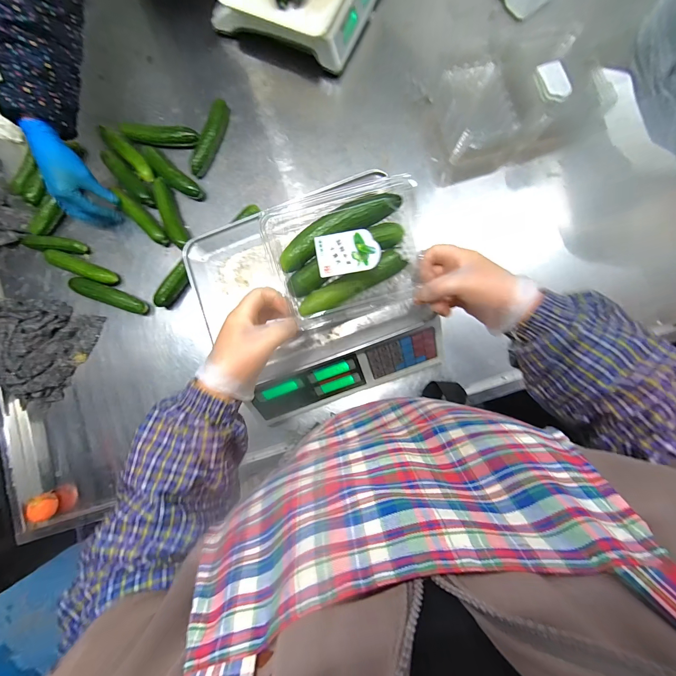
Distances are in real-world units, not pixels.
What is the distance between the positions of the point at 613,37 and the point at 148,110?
87.6 cm

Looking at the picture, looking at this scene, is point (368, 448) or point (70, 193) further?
point (70, 193)

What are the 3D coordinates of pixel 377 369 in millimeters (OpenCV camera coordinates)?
(64, 51, 491)

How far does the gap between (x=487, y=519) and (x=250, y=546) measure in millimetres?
150

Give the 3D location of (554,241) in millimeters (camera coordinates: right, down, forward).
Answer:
(613, -274, 864)

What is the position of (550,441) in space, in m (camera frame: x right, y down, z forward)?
(0.158, 0.077, 0.226)

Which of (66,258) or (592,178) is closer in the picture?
(66,258)

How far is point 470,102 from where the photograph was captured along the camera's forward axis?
0.56 metres

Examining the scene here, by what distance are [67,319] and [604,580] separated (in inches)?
31.16

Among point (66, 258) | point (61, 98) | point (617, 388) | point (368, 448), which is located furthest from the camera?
point (66, 258)

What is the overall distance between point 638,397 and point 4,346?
91.2 centimetres

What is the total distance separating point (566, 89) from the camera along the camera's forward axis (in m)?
0.51

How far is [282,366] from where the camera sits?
44.3 centimetres

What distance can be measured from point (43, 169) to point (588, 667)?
798mm

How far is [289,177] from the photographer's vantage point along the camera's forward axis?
58.7cm

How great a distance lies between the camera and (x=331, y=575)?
0.16 metres

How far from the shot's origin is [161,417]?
0.982ft

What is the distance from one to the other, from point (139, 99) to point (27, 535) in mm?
857

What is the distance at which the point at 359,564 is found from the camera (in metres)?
0.16

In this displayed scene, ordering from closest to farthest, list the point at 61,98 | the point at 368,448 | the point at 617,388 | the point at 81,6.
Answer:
the point at 368,448
the point at 617,388
the point at 61,98
the point at 81,6

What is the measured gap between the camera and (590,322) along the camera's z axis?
28.5 cm

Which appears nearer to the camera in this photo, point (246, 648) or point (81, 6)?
point (246, 648)

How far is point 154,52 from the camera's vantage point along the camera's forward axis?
0.65m
